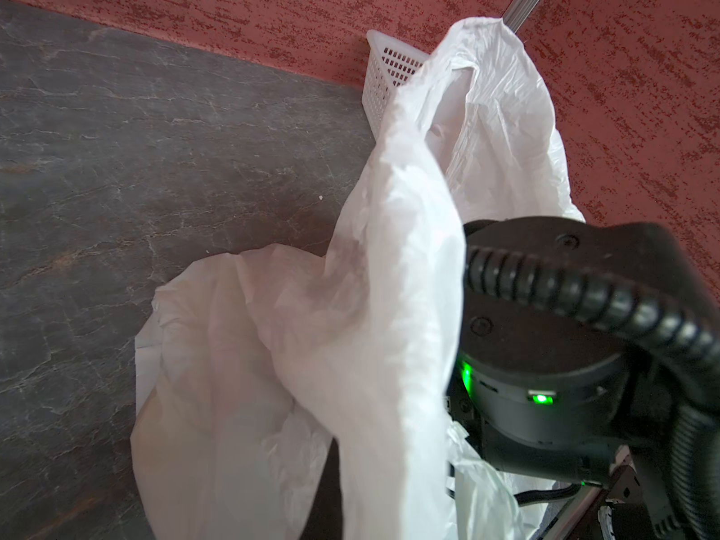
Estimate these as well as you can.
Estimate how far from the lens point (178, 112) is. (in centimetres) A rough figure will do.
38 centimetres
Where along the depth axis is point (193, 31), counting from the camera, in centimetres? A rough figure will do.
46 centimetres
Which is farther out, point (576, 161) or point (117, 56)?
point (576, 161)
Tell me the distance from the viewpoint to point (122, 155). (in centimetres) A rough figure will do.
31 centimetres
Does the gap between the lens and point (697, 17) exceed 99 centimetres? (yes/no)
no
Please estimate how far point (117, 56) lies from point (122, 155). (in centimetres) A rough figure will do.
17 centimetres
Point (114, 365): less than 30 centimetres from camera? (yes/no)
yes
